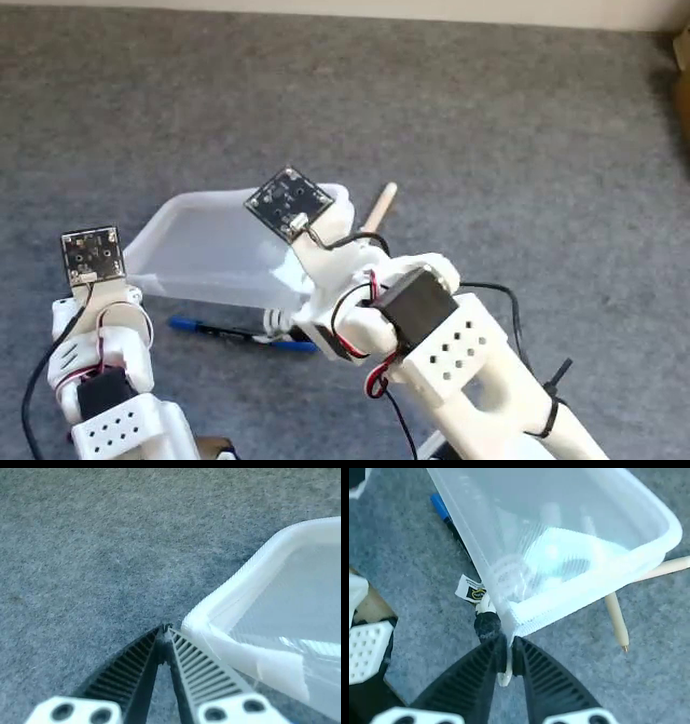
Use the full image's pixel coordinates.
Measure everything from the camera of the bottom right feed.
Say the depth of the pale stick located at (668, 566). Roughly 234 mm
Looking at this photo, what's the depth of the small tag located at (468, 589)? Roughly 237 mm
Is the gap between the camera and point (354, 588) smaller than 100 mm? Nope
